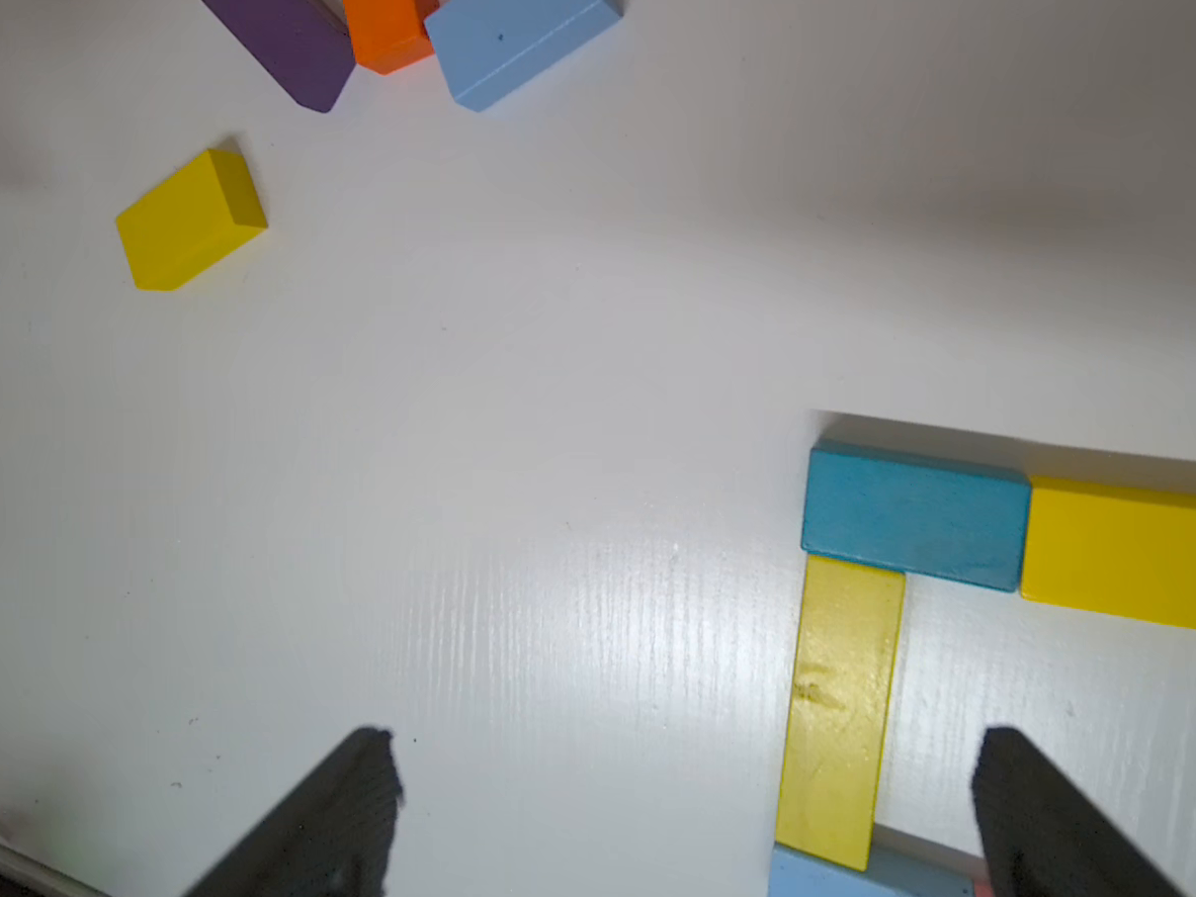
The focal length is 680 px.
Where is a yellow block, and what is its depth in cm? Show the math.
Location: (852, 596)
Endpoints: (817, 856), (857, 566)
Apparent size = sqrt((857 - 817)**2 + (856 - 566)**2) = 293 px
Physical size ~ 8.8 cm
Distance = focal length * physical size / apparent size = 680 * 8.8 / 293 = 20.4 cm
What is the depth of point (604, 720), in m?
0.24
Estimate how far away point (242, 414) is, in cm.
27.8
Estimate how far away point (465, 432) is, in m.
0.25
